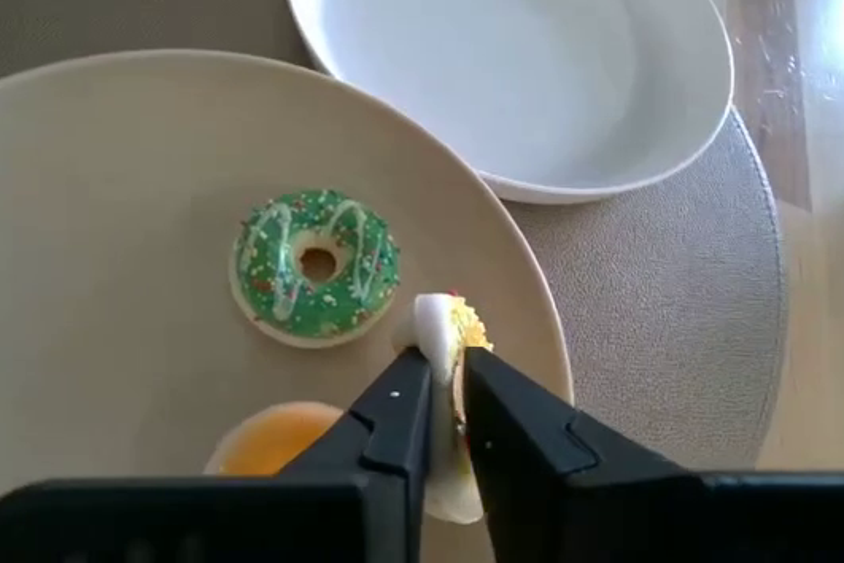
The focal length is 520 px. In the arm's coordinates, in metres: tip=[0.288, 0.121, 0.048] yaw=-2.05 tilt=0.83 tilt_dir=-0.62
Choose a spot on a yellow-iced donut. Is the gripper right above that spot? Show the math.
Yellow-iced donut: at (449, 334)
Spot straight below the gripper: (411, 416)
Gap right in the image: about -0.003 m
Gap up in the image: about 0.003 m
Image right, in the arm's axes = (cos(yaw), sin(yaw)) = (cos(-2.05), sin(-2.05)) = (-0.461, -0.887)
Image up, in the arm's axes = (-sin(yaw), cos(yaw)) = (0.887, -0.461)
Move = gap right * image right + gap up * image up = -0.003 * (-0.461, -0.887) + 0.003 * (0.887, -0.461) = (0.004, 0.001) m
New position = tip + move = (0.288, 0.121) + (0.004, 0.001) = (0.292, 0.122) m
Length of the move = sqrt(0.004^2 + 0.001^2) = 0.004 m
Lined up (within 0.02 m)? 0.004 < 0.02, so yes
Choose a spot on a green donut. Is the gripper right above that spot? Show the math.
Green donut: at (315, 264)
Spot straight below the gripper: (411, 416)
Gap right in the image: about -0.032 m
Gap up in the image: about 0.041 m
Image right, in the arm's axes = (cos(yaw), sin(yaw)) = (cos(-2.05), sin(-2.05)) = (-0.461, -0.887)
Image up, in the arm's axes = (-sin(yaw), cos(yaw)) = (0.887, -0.461)
Move = gap right * image right + gap up * image up = -0.032 * (-0.461, -0.887) + 0.041 * (0.887, -0.461) = (0.051, 0.009) m
New position = tip + move = (0.288, 0.121) + (0.051, 0.009) = (0.339, 0.130) m
Length of the move = sqrt(0.051^2 + 0.009^2) = 0.052 m
Lined up (within 0.02 m)? 0.052 >= 0.02, so no
